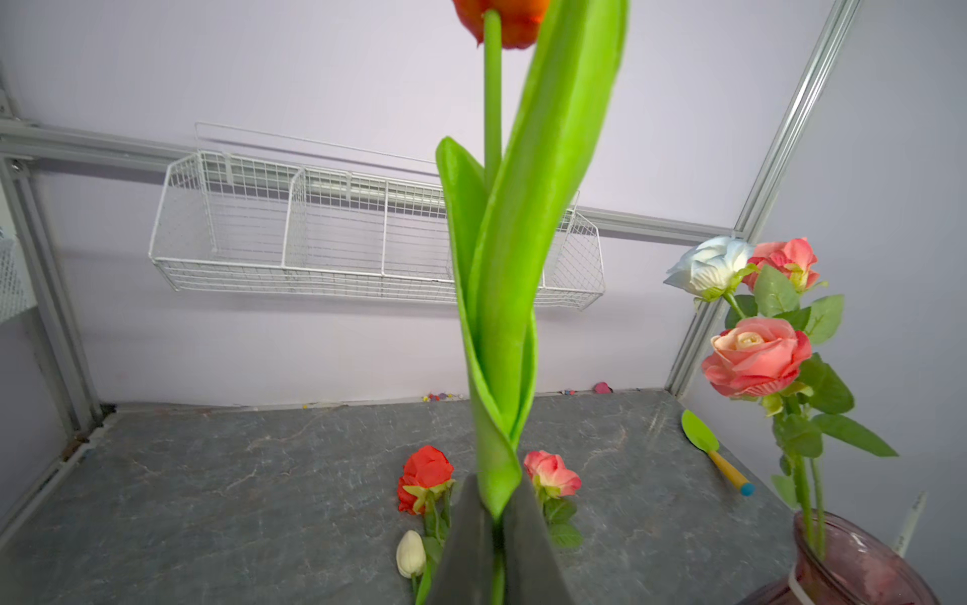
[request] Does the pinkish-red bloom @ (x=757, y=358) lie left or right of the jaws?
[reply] right
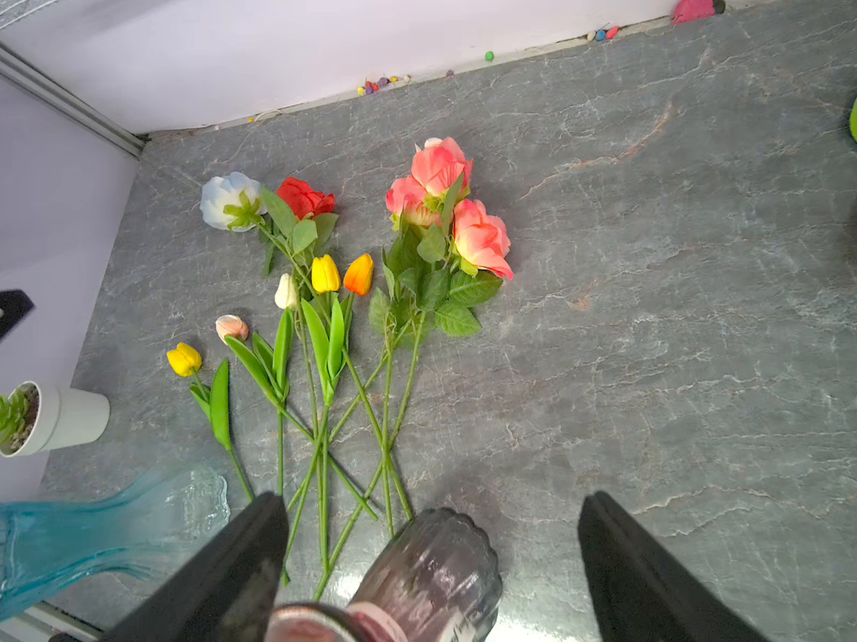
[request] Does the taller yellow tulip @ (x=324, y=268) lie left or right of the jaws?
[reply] left
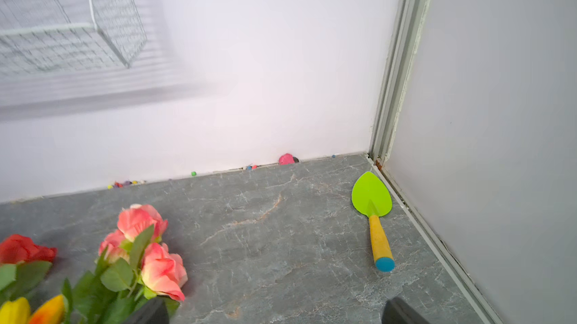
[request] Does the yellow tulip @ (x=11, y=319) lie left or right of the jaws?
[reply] left
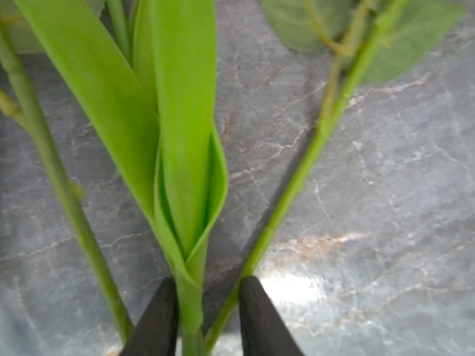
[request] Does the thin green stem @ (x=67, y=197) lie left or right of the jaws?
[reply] left
